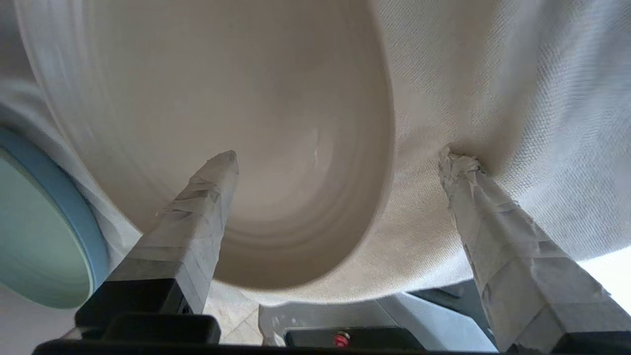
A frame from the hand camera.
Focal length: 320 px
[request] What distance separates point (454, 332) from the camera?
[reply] About 0.44 m
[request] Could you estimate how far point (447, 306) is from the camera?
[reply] About 0.44 m
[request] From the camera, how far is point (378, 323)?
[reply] About 0.49 m
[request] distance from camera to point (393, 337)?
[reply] About 0.49 m
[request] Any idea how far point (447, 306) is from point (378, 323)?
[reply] About 0.11 m
